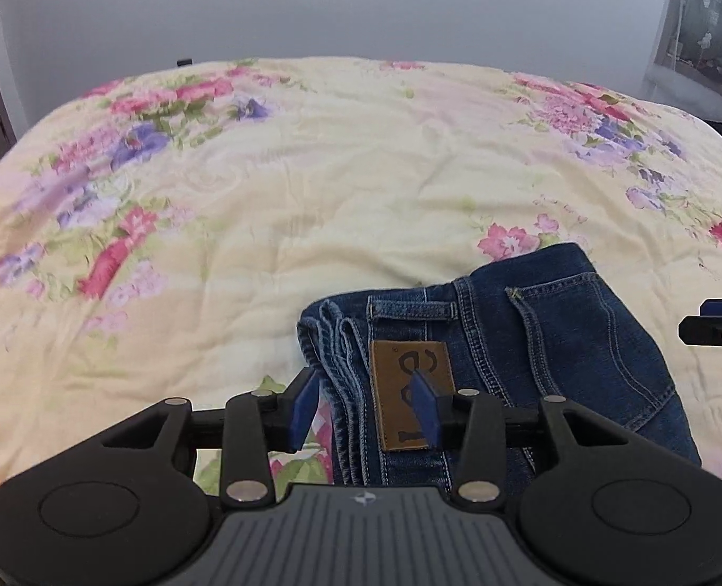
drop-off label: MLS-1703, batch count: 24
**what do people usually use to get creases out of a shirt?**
a clothes iron

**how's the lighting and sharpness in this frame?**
Lighting is soft and fairly even, and the image is clear enough to see the stitching, though a bit grainy.

**Please determine whether pixel (124,350) is closer to the camera than the floral bed cover located at (308,183). Reply YES or NO.**
YES

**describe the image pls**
A black gripper with blue-tipped fingers is over a folded pair of dark blue jeans on a cream floral cover, with a grey wall behind.

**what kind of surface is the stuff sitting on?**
A cream fabric cover with pink and purple flowers, probably on a bed.

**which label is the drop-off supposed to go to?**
MLS-1703

